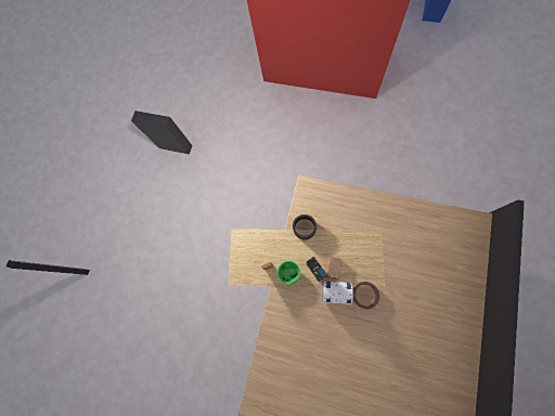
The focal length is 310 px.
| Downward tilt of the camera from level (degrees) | 74° |
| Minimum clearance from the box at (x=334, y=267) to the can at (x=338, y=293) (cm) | 1.3 centimetres |
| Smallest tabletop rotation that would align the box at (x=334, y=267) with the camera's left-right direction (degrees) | 75° |
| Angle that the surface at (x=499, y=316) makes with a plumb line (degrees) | 0° |
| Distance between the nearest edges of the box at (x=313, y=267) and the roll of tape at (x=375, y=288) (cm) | 10.9 centimetres |
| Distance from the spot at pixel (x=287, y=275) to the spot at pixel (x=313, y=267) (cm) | 15.8 centimetres |
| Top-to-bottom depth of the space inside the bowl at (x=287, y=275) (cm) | 3.8 centimetres |
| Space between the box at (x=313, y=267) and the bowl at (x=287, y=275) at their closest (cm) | 3.0 centimetres |
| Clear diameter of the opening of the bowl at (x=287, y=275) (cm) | 7.8 centimetres |
